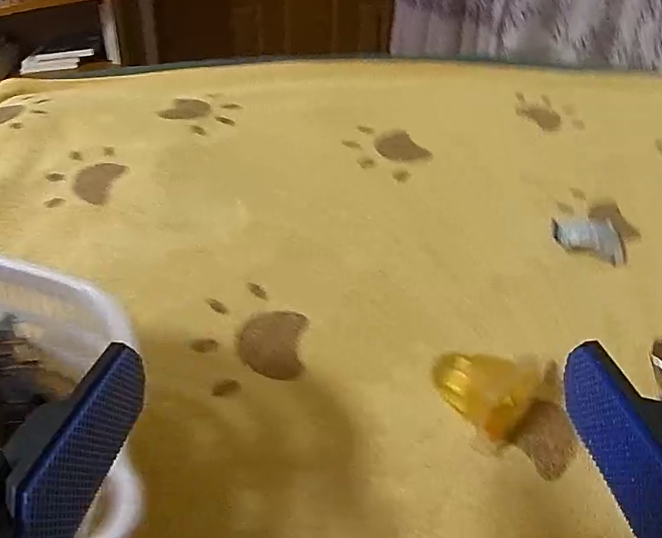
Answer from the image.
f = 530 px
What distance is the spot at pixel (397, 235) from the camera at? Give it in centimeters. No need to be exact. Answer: 33 cm
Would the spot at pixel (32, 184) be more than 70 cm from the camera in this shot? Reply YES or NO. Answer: NO
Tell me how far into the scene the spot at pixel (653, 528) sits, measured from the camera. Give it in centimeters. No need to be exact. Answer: 7 cm
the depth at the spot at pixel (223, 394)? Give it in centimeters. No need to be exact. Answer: 25 cm
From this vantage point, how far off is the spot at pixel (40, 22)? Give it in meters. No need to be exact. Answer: 1.38 m
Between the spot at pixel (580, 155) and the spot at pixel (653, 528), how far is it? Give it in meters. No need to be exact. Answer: 0.38 m
